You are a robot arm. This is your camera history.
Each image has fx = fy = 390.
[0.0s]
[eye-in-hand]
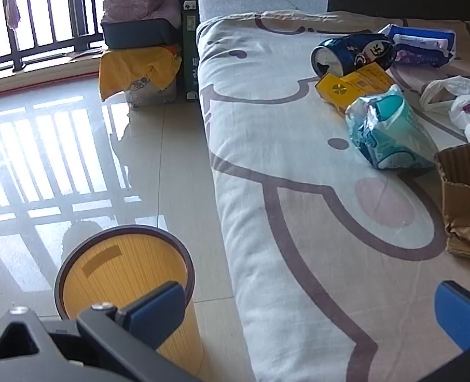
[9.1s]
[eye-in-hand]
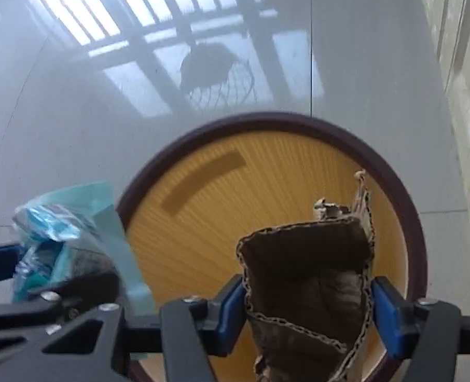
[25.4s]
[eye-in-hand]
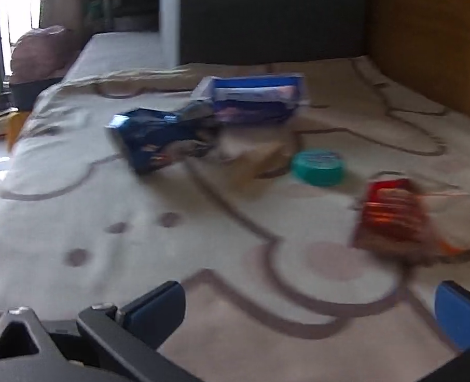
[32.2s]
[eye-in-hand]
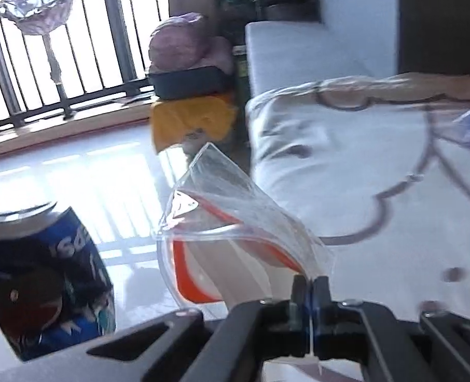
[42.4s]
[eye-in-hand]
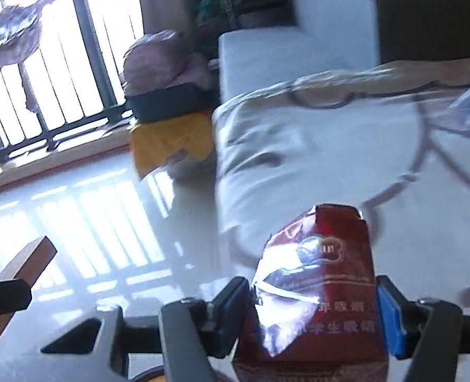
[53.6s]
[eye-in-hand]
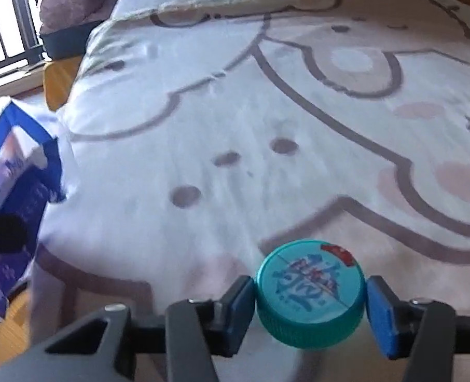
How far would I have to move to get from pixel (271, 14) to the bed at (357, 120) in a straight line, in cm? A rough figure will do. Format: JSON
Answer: {"value_cm": 31}
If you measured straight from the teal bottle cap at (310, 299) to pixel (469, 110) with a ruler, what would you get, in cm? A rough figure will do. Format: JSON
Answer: {"value_cm": 27}
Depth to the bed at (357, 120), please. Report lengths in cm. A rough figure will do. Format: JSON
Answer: {"value_cm": 30}
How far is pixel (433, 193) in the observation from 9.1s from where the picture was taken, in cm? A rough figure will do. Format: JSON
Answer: {"value_cm": 48}
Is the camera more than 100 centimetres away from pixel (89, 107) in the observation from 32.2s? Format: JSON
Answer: {"value": true}
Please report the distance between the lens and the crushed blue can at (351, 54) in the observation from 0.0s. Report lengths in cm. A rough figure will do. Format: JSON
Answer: {"value_cm": 42}
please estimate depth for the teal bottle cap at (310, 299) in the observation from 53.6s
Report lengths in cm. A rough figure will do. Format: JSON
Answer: {"value_cm": 13}
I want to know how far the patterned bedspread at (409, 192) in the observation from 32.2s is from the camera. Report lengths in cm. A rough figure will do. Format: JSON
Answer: {"value_cm": 37}
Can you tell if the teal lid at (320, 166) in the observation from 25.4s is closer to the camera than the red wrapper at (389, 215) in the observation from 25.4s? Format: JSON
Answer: {"value": false}
